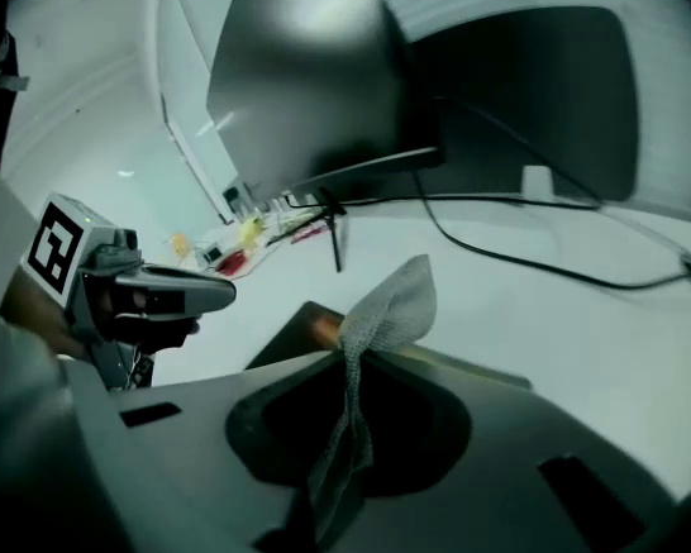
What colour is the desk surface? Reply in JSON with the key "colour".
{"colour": "white"}
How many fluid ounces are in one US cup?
8 fluid ounces
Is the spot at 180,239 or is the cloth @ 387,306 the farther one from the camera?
The spot at 180,239
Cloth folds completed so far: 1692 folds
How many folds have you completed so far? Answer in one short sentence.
I have completed 1692 folds so far.
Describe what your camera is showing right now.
A grey cloth is pinched in the gripper above a white desk, with dark monitors and cables behind it and another hand-held gripper bearing a black-and-white marker at the left.
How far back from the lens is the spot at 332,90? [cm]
14.3 cm
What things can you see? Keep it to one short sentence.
I can see a cloth, monitors, black cables, a white desk, a second gripper with a square marker, and some small colourful items.
